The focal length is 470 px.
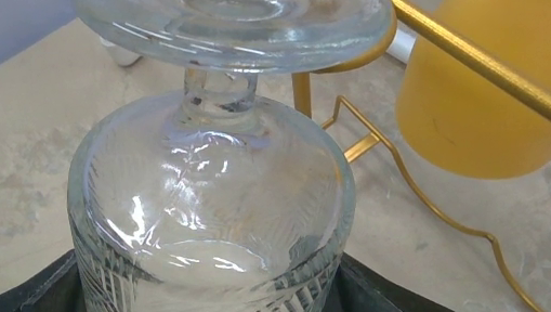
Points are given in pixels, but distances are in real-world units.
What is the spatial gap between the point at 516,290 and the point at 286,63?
1.237 feet

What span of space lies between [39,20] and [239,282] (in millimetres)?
627

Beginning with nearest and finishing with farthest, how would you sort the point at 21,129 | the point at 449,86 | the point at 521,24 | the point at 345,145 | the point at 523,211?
the point at 521,24, the point at 449,86, the point at 523,211, the point at 345,145, the point at 21,129

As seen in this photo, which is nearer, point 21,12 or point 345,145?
point 345,145

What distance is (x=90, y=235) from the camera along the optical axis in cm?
8.7

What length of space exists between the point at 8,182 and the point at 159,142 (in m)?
0.487

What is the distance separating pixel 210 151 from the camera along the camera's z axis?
0.094 metres

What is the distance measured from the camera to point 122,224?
0.288 ft

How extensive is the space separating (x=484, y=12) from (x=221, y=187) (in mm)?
145

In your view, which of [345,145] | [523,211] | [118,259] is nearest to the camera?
[118,259]

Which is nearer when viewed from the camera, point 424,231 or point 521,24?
point 521,24

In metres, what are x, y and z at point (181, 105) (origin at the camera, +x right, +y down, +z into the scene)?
(-0.020, -0.011, 0.097)

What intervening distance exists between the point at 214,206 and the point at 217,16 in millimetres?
35

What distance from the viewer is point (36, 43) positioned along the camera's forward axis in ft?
1.916

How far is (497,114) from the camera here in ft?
0.671

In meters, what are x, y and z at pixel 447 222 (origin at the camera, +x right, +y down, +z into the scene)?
(0.141, 0.056, 0.412)

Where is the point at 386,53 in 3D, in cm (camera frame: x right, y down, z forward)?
(11.2, -10.5, 50.0)

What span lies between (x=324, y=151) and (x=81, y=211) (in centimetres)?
5.2

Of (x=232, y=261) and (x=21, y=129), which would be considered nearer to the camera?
(x=232, y=261)

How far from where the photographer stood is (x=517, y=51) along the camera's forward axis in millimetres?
184

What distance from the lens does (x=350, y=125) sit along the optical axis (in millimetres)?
473

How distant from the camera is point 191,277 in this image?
0.085m

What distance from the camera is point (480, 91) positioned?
201mm
